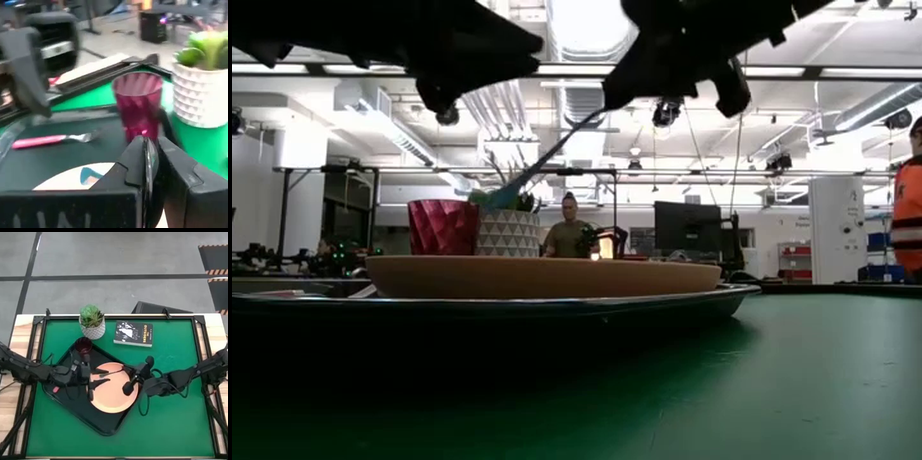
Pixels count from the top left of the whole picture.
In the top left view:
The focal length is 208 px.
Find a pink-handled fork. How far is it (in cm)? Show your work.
Location: (51, 139)
Edge pixels: (12, 144), (97, 135)
Apparent size = √((97 - 12)² + (144 - 135)²) = 85 px
Physical size ≈ 17.0 cm
Depth = focal length × physical size / apparent size = 208 × 17.0 / 85 = 41.6 cm
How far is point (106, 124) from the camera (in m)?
0.44
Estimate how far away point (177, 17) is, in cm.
342.9
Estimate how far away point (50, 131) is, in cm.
43.6
